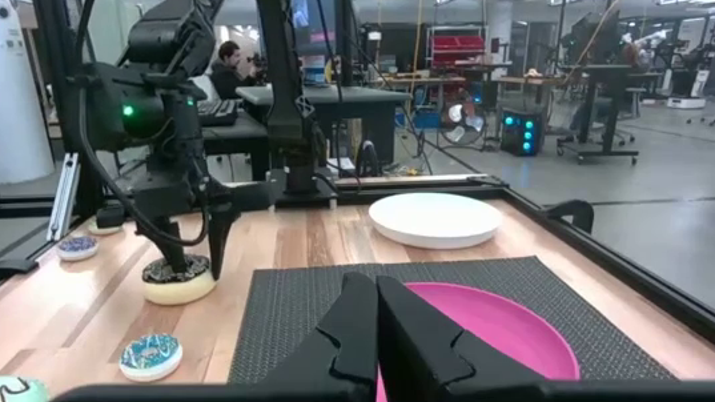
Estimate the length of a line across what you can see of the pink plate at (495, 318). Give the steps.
Actual size ≈ 14.7 cm
Opposite edges: (439, 283), (578, 370)
Size in the image = √((578 - 439)² + (370 - 283)²) = 164 px
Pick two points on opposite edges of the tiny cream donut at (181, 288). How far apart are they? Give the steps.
Actual size ≈ 6.8 cm
Opposite edges: (144, 286), (211, 274)
Size in the image = √((211 - 144)² + (286 - 274)²) = 68 px
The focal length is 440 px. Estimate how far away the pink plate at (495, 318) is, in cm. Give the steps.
Distance from the camera = focal length · actual size / size in the image = 440 · 14.7 / 164 = 39.4 cm
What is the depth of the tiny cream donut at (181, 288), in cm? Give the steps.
Distance from the camera = focal length · actual size / size in the image = 440 · 6.8 / 68 = 44.0 cm
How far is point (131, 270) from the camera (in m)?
0.535
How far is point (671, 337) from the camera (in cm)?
38.8
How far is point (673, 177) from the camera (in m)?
3.361
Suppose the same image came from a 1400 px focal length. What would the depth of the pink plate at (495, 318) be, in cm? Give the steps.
Distance from the camera = focal length · actual size / size in the image = 1400 · 14.7 / 164 = 125.5 cm
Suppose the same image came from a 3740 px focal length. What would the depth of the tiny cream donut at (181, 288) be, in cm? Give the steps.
Distance from the camera = focal length · actual size / size in the image = 3740 · 6.8 / 68 = 374.0 cm
